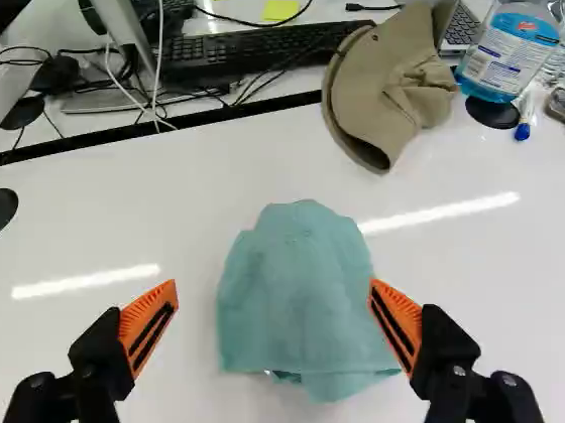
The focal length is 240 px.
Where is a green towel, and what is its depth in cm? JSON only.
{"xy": [295, 320], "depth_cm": 21.5}
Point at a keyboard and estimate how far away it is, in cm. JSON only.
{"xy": [203, 56], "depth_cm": 41.8}
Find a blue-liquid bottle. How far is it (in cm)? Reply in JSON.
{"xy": [519, 36], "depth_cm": 30.1}
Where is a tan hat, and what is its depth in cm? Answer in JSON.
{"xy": [388, 87], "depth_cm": 37.0}
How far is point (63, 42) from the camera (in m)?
0.438
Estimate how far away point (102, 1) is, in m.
0.297
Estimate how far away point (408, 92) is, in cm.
35.4
